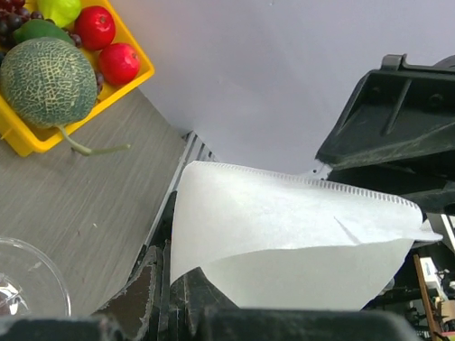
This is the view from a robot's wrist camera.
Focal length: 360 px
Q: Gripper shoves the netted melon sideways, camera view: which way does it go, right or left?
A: left
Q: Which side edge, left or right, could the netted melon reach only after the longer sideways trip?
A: right
